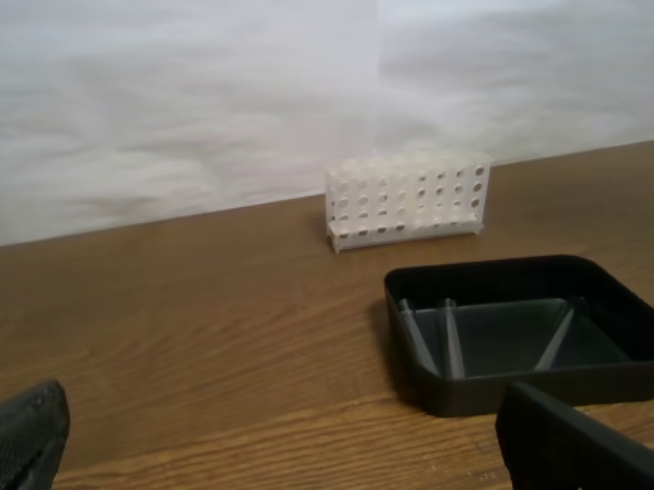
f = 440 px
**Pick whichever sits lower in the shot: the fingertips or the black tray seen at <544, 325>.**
The fingertips are lower in the shot.

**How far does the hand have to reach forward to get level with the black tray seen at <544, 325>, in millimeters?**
242 mm from the fingertips.

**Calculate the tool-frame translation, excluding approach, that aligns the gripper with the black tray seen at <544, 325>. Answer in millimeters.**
Shift 219 mm to the right and 153 mm down.

